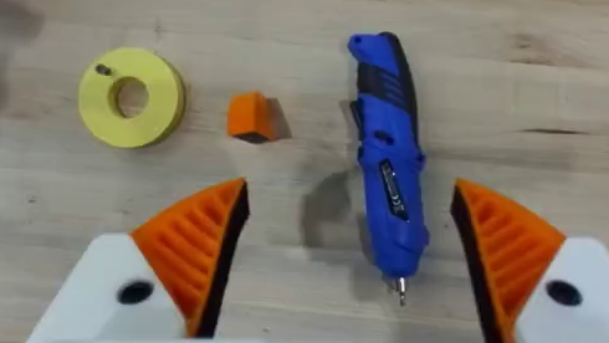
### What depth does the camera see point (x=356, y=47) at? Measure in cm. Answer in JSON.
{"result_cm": 37.8}

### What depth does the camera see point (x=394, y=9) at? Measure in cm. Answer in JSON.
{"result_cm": 40.7}

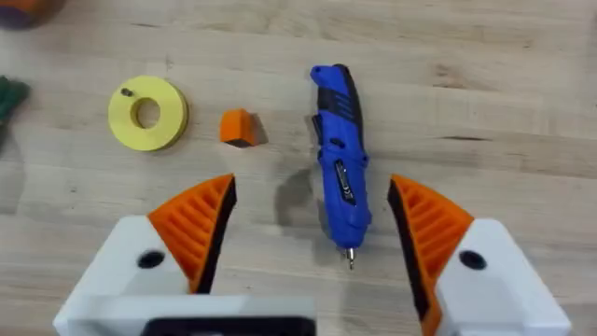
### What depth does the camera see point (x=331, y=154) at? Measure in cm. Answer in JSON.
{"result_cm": 37.3}

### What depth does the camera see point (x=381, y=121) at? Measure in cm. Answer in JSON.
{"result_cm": 41.1}

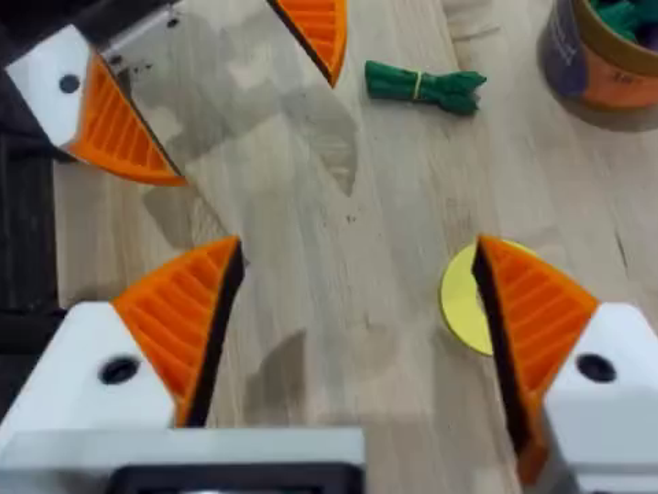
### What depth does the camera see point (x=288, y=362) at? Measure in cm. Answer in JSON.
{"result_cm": 38.9}

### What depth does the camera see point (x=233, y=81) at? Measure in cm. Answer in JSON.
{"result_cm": 44.9}

